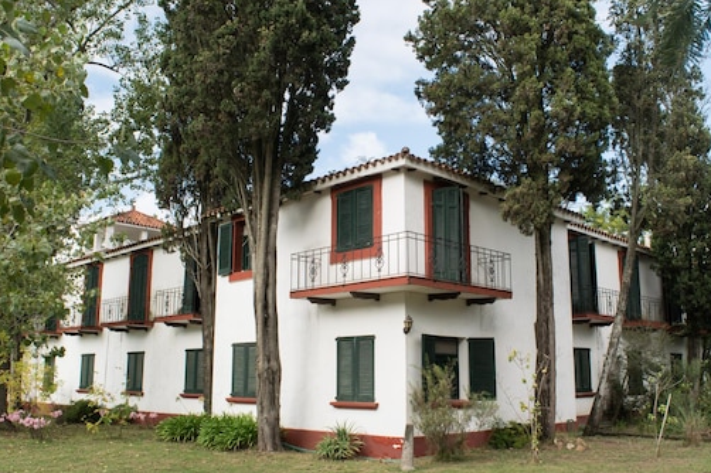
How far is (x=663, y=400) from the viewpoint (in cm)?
1834

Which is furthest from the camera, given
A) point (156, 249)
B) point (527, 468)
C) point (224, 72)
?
point (156, 249)

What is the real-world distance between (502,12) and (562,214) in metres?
6.02

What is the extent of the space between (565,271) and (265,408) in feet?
29.7

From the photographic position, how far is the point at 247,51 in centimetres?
1471

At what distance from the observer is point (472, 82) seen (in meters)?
15.2

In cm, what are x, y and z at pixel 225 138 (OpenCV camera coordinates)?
(-278, -211, 1483)

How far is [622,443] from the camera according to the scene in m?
15.6

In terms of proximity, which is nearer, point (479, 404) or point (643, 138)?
point (479, 404)

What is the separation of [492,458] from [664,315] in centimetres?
1269

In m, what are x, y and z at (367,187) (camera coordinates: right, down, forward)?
(0.27, -1.07, 15.09)

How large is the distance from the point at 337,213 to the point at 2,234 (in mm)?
7980

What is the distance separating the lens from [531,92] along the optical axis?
14.6 metres

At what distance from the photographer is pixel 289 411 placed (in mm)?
15974

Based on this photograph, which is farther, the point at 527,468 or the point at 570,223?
the point at 570,223

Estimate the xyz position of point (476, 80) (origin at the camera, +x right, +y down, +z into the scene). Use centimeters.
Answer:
(268, -346, 1521)

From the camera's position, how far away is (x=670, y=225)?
17204 mm

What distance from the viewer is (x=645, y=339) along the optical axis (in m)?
19.6

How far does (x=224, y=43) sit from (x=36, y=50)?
323 inches

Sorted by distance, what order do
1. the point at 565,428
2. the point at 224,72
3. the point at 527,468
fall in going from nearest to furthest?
1. the point at 527,468
2. the point at 224,72
3. the point at 565,428

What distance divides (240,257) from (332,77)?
17.8ft

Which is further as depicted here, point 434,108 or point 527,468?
point 434,108

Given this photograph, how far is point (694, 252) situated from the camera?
824 inches
